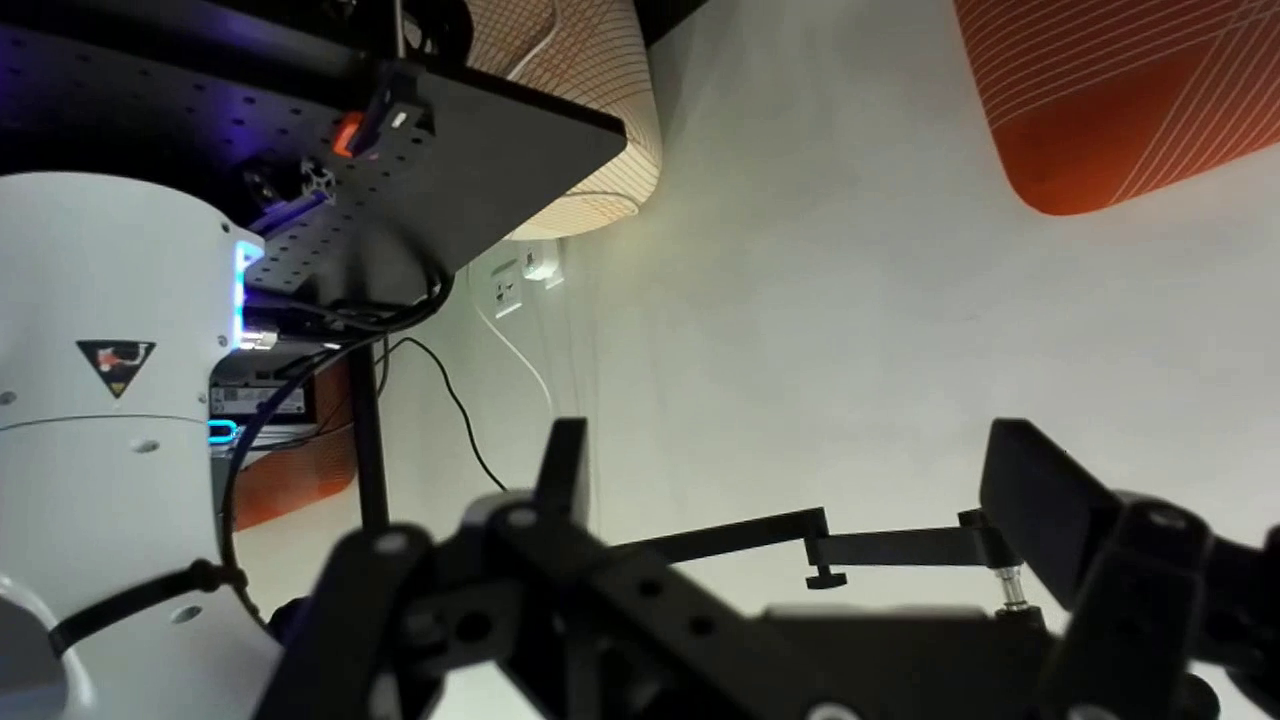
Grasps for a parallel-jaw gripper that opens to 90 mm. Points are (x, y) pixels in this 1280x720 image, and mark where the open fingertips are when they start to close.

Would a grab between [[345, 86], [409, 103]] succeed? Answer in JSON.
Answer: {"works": true}

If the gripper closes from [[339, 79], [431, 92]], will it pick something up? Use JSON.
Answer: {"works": true}

